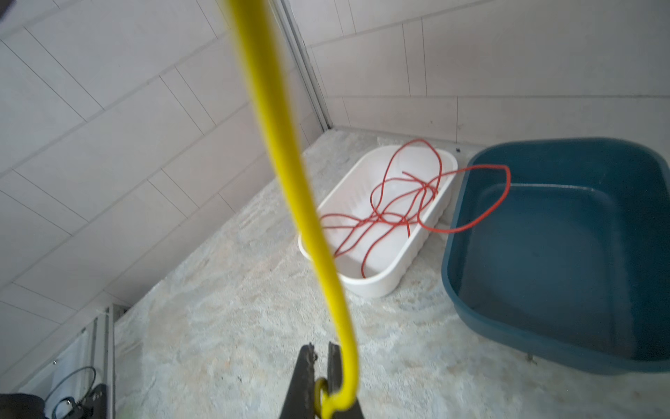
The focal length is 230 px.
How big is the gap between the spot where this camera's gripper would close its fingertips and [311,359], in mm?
13

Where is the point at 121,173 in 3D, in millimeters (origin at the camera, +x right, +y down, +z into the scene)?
(-428, -106, 502)

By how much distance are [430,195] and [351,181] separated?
13.1 centimetres

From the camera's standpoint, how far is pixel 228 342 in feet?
1.224

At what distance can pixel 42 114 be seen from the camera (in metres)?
0.412

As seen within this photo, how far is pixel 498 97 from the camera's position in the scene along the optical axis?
1.247 feet

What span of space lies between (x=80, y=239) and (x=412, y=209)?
667 mm

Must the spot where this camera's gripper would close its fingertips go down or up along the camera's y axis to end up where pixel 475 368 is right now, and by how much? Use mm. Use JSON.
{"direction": "down", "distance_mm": 84}

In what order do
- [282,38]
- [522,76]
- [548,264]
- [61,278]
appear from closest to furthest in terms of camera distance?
[548,264] → [522,76] → [61,278] → [282,38]

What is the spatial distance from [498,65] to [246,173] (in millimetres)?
577

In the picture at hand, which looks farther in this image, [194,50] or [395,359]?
[194,50]

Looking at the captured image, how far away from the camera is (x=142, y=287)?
597 mm

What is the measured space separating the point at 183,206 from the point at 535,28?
0.717 metres

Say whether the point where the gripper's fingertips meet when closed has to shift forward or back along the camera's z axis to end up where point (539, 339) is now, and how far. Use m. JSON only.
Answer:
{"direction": "forward", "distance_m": 0.087}

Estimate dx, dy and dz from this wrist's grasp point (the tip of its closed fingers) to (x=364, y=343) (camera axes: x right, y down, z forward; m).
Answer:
(0.053, 0.086, 0.198)

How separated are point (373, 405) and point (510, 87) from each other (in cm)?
45.6

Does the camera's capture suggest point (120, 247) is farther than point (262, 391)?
Yes

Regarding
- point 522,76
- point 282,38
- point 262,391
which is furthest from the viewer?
point 282,38

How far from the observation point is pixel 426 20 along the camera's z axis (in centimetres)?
38.2

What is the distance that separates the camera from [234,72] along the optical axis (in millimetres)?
567

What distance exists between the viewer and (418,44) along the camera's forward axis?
0.415 m

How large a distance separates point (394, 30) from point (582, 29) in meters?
0.258

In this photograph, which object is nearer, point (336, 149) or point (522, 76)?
point (522, 76)

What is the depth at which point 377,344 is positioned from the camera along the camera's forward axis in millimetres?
286

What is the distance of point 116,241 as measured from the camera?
0.534 m

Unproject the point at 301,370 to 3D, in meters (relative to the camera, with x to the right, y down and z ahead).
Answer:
(-0.007, 0.045, 0.078)

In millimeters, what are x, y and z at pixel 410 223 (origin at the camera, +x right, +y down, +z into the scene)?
(138, -2, 368)
